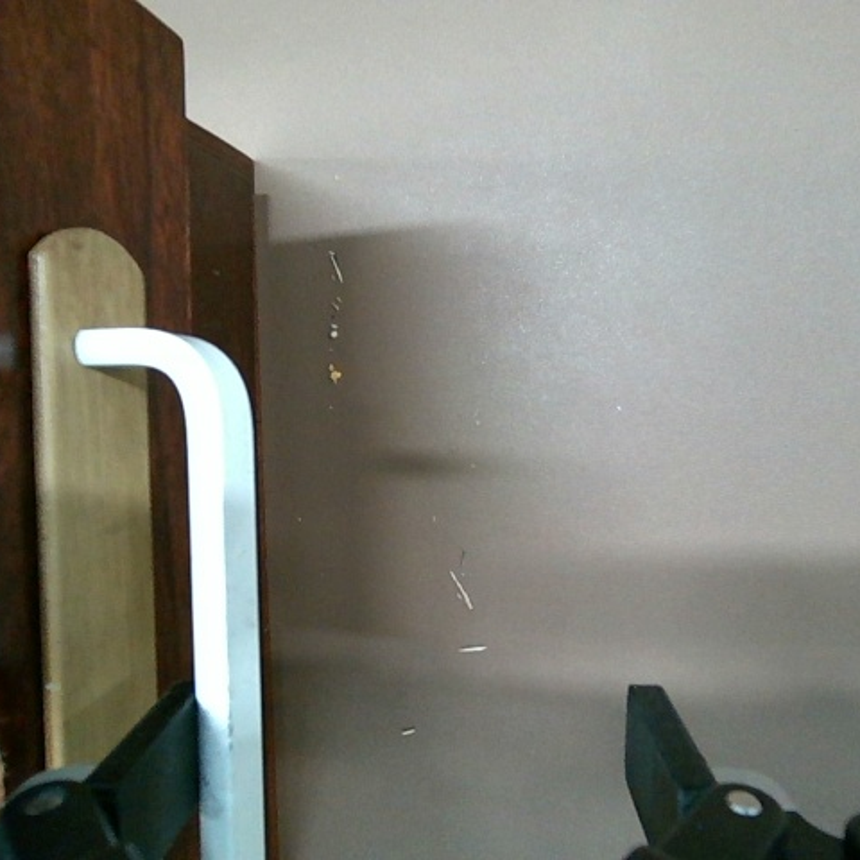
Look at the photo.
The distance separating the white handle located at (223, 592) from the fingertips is 5.9cm.
